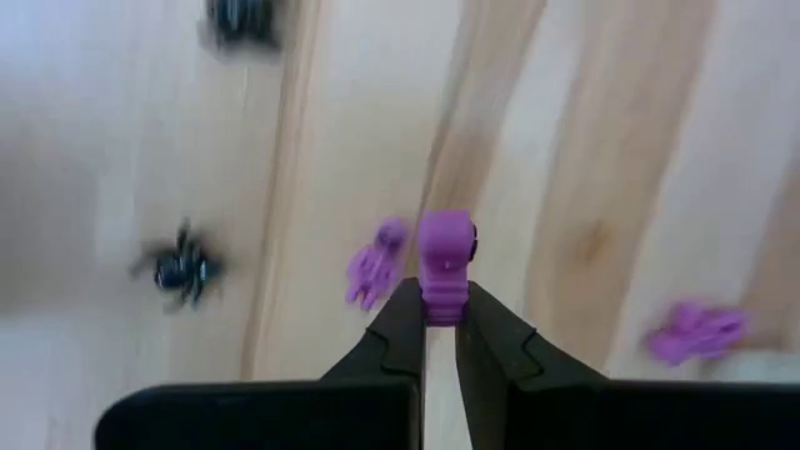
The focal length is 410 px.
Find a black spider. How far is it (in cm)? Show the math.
Pixel: (188, 268)
Edges: (159, 247), (203, 291)
Apparent size = sqrt((203 - 159)^2 + (291 - 247)^2) = 62 px
Physical size ≈ 2.3 cm
Distance from the camera = focal length * physical size / apparent size = 410 * 2.3 / 62 = 15.2 cm
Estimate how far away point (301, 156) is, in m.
0.144
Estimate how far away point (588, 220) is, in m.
0.149
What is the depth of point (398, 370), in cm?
6.2
